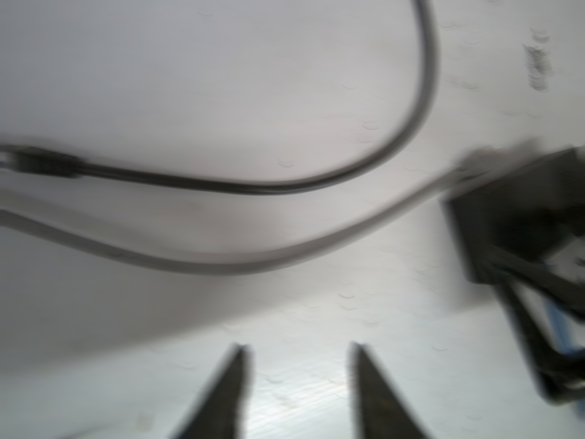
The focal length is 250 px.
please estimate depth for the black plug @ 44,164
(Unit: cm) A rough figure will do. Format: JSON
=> {"result_cm": 12}
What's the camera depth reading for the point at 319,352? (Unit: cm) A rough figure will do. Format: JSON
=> {"result_cm": 16}
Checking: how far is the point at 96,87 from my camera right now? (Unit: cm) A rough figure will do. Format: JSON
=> {"result_cm": 14}
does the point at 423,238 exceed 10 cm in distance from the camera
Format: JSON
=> {"result": true}
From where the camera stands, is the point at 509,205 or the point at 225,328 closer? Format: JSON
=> {"result": "point at 225,328"}
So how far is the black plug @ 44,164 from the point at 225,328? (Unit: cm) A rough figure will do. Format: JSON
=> {"result_cm": 12}
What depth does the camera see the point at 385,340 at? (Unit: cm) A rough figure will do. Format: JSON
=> {"result_cm": 17}
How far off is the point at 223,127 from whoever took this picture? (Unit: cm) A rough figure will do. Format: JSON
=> {"result_cm": 15}
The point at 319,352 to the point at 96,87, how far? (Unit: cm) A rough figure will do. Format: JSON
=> {"result_cm": 19}
